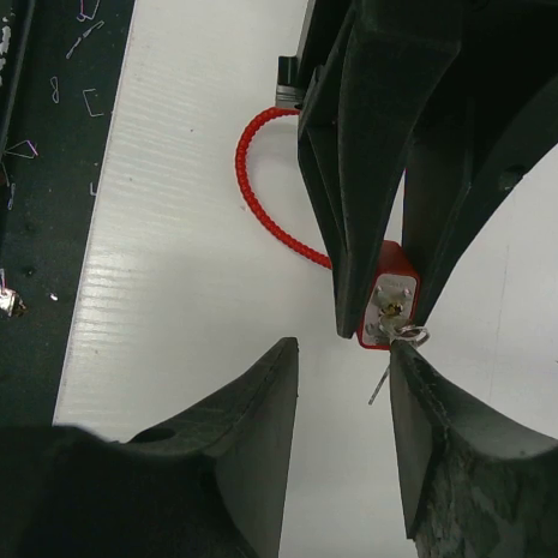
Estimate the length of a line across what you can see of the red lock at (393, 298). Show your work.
Physical size ≈ 1.7 cm
Endpoints: (371, 292), (415, 305)
Size in the image = √((415 − 371)² + (305 − 292)²) = 46 px
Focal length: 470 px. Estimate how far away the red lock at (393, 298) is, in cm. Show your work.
Depth = focal length × physical size / size in the image = 470 × 1.7 / 46 = 17.4 cm
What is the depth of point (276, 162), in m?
0.248
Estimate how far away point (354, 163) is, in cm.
12.7
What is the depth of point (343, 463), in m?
0.259
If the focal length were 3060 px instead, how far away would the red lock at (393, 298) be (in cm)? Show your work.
Depth = focal length × physical size / size in the image = 3060 × 1.7 / 46 = 113.1 cm
